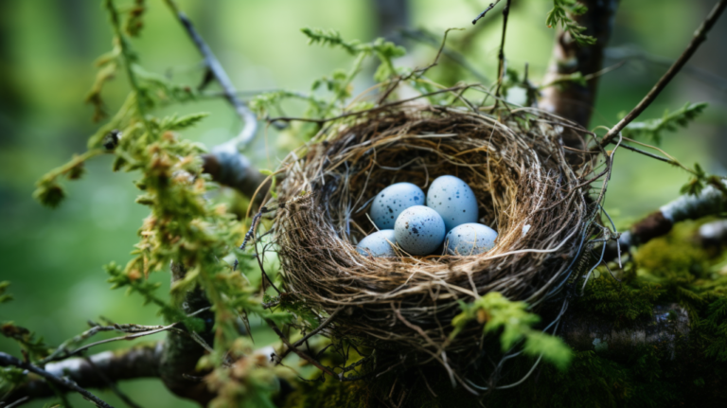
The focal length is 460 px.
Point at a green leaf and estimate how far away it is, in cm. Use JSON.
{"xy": [664, 122], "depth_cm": 23.4}
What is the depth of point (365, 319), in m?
0.183
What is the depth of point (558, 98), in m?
0.280
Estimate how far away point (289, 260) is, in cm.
21.1
